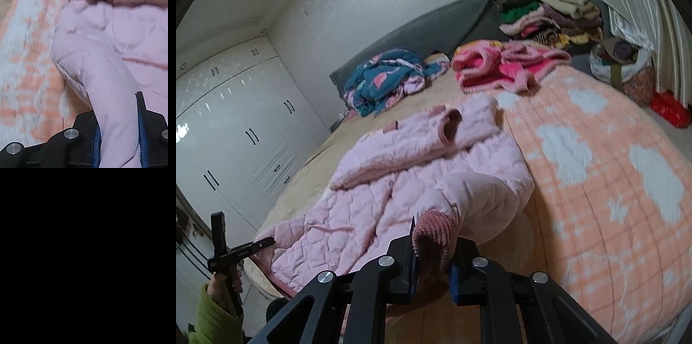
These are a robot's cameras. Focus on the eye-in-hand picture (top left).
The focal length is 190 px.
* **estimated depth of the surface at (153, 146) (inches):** 3
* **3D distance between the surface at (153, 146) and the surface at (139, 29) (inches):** 10
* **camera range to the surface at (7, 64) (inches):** 12
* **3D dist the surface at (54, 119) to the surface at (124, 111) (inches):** 6
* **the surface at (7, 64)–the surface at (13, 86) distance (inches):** 2
